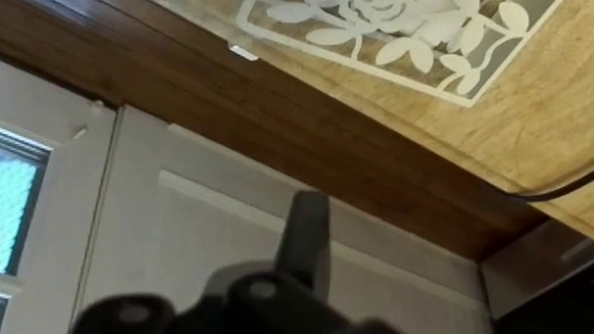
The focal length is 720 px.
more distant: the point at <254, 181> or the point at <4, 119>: point at <254, 181>
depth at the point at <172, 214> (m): 1.7
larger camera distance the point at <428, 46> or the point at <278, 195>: point at <278, 195>
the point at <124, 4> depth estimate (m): 1.5
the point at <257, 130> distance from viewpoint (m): 1.8
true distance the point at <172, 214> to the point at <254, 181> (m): 0.3
